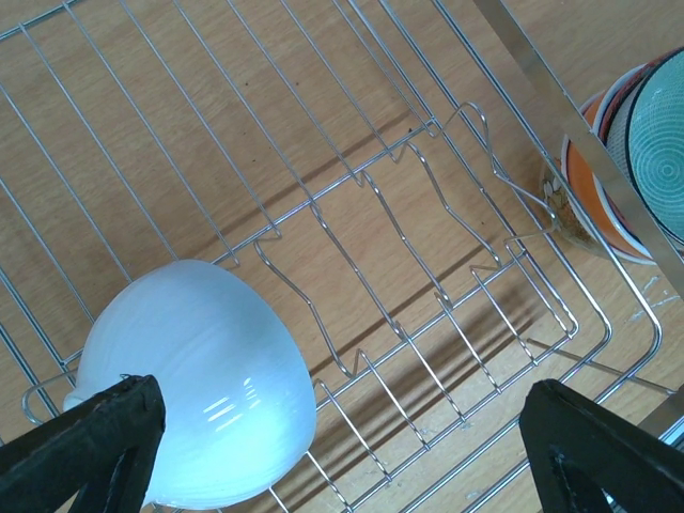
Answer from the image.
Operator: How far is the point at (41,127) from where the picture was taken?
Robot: Somewhere near 28.0 centimetres.
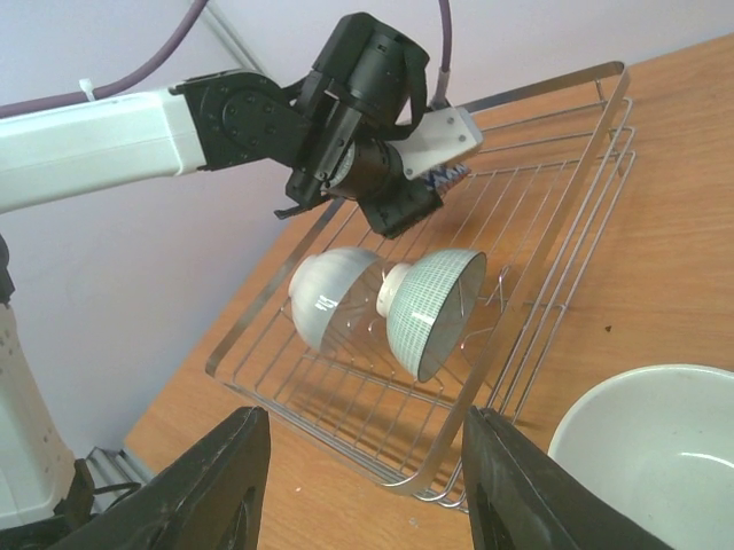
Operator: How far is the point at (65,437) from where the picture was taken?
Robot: Somewhere near 72.0 centimetres.
